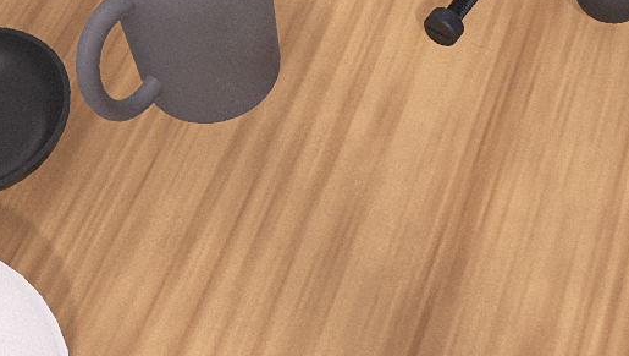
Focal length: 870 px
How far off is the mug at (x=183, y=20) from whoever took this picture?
362mm
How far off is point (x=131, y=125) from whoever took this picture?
432mm
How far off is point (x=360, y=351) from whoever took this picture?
370mm
